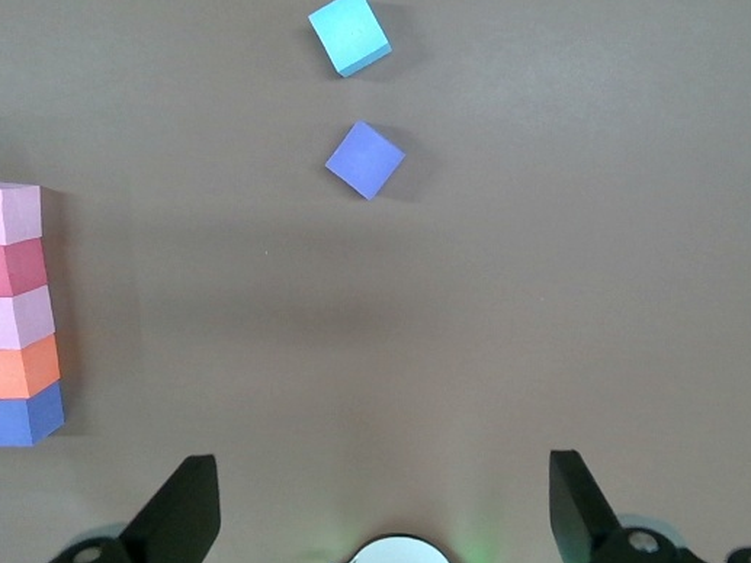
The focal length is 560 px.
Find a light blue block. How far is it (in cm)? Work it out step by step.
Location: (346, 23)
Endpoints: (334, 2), (366, 64)
Apparent size = √((366 − 334)² + (64 − 2)²) = 70 px
True size ≈ 6.6 cm
Distance from the camera = focal length × true size / apparent size = 560 × 6.6 / 70 = 52.8 cm
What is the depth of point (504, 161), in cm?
63.6
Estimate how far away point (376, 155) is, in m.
0.581
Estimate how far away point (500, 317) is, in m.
0.674
